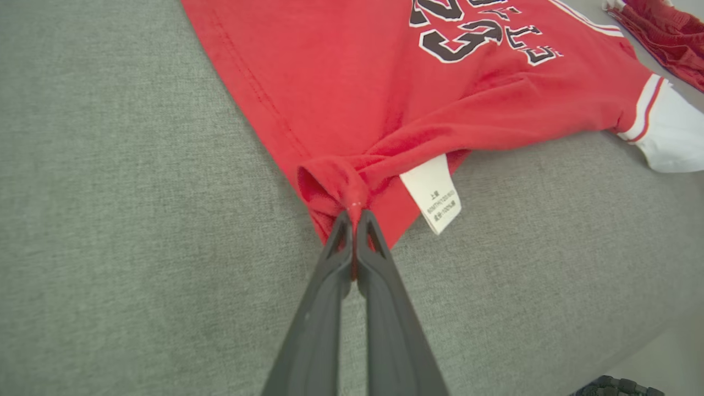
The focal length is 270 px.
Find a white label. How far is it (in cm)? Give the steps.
Position in the image: (426, 180)
Opposite edges: (422, 164), (450, 222)
Apparent size = sqrt((450 - 422)^2 + (222 - 164)^2) = 64 px
Actual size: about 2.9 cm
Depth = focal length * actual size / apparent size = 270 * 2.9 / 64 = 12.2 cm
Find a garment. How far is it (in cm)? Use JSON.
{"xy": [385, 84], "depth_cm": 15.2}
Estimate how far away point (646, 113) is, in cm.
20.0
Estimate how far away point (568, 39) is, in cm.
23.4
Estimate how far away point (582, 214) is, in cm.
16.9
